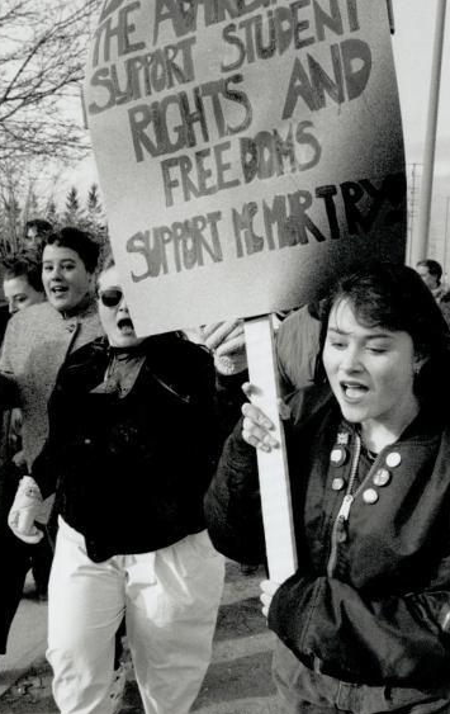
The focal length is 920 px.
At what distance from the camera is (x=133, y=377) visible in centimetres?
291

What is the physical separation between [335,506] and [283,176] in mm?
741

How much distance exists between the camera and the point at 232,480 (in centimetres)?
206

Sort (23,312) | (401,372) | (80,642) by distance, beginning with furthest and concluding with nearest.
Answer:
1. (23,312)
2. (80,642)
3. (401,372)

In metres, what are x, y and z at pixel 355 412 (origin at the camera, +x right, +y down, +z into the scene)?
(0.28, 0.12, 1.93)

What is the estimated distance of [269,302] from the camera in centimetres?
210

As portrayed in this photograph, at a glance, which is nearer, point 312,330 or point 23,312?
point 312,330

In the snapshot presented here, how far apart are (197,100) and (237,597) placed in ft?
11.1

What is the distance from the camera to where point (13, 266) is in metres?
4.70

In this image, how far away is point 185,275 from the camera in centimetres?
217

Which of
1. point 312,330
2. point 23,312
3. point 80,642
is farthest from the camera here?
point 23,312

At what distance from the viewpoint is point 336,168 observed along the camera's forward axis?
204 cm

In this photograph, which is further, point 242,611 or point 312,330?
point 242,611

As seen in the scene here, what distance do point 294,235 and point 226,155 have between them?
246mm

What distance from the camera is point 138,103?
2187mm

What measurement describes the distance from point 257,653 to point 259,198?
107 inches

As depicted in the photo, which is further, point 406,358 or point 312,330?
point 312,330

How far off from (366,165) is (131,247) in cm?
59

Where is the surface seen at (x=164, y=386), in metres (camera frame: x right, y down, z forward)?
(-0.19, 0.09, 2.90)

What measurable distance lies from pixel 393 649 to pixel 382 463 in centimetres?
38

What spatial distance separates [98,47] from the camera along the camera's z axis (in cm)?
221

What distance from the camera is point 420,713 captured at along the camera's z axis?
1.91 m

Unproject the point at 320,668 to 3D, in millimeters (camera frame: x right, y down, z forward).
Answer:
(206, 677, 1969)
